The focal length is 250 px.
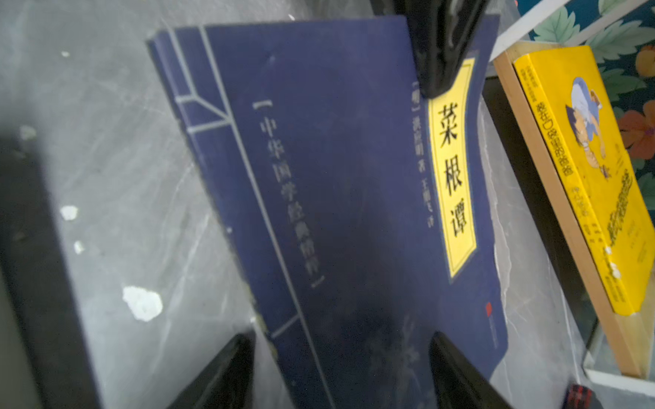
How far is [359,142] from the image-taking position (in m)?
0.09

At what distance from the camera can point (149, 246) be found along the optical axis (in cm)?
9.3

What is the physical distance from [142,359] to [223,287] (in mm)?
30

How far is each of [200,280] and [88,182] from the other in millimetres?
49

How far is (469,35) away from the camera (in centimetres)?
9.2

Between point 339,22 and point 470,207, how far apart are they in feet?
0.36

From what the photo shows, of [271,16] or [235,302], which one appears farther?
[271,16]

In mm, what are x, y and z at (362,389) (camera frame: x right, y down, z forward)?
(13, 63, 92)

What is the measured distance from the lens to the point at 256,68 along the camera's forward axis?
0.06 metres

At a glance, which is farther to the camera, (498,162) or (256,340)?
(498,162)

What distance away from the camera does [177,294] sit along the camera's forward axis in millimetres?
93

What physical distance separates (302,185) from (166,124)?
0.07 metres

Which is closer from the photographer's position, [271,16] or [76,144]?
[76,144]

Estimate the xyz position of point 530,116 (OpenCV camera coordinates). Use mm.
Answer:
(168, -68, 200)

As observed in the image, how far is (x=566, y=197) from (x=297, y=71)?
0.791ft

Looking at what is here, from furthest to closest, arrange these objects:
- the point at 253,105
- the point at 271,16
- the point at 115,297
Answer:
1. the point at 271,16
2. the point at 115,297
3. the point at 253,105

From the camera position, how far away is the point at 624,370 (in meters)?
0.20

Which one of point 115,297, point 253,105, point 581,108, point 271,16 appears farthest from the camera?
point 581,108

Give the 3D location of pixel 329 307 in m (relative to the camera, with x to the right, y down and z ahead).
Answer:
(0.001, 0.031, 0.081)

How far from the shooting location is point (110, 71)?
9.9cm

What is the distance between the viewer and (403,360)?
0.10 m

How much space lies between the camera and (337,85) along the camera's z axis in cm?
7.7

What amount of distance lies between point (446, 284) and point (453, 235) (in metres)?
0.02
